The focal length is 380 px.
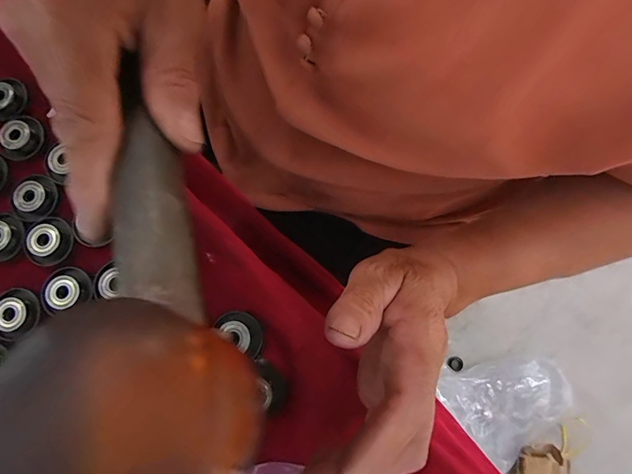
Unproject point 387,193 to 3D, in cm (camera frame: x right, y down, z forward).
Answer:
(5.9, -3.5, 31.5)

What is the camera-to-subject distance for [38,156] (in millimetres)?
260

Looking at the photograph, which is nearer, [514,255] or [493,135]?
[493,135]

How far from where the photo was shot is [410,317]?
0.619 ft

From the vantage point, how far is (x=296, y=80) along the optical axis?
0.279 m

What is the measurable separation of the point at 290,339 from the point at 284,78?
18.6cm

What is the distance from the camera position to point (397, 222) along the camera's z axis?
13.65 inches

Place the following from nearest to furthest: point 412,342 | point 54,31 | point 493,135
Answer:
point 54,31 < point 412,342 < point 493,135

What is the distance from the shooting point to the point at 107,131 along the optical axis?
139 millimetres

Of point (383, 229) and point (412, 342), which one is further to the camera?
point (383, 229)

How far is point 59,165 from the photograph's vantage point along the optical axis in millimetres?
253

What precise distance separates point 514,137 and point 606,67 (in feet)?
0.175

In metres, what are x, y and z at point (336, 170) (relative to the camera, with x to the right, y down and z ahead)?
(0.017, -0.056, 0.321)

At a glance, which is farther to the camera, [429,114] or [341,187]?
[341,187]

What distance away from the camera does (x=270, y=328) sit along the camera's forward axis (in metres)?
0.240

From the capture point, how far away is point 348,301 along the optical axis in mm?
186

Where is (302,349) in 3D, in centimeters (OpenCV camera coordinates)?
(-0.8, 7.0, 23.6)

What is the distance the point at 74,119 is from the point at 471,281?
235 mm

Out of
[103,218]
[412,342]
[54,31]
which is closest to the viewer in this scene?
[54,31]

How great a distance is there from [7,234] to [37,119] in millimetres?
83

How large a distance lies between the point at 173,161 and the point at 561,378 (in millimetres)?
1014

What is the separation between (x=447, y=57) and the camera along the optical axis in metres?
0.183

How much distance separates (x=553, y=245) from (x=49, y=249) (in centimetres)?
33.4
